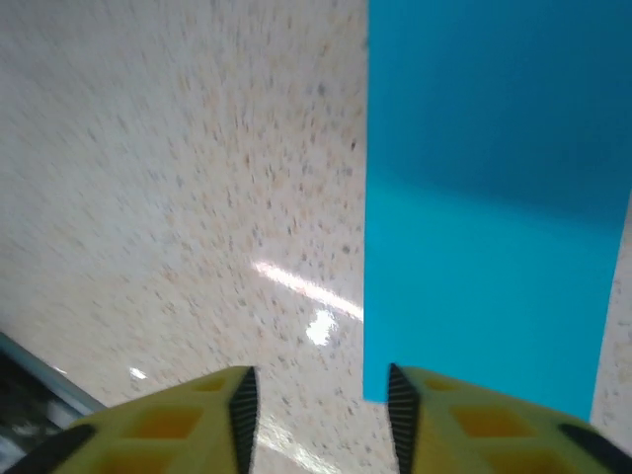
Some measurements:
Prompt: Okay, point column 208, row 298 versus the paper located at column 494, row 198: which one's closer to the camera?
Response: paper located at column 494, row 198

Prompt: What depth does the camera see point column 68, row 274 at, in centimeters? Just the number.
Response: 27.6

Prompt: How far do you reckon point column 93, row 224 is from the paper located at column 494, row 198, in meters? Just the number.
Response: 0.242

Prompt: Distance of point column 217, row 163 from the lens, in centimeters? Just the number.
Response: 20.6

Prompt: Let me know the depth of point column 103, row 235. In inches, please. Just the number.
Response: 10.0

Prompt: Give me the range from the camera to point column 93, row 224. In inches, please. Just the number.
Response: 10.0

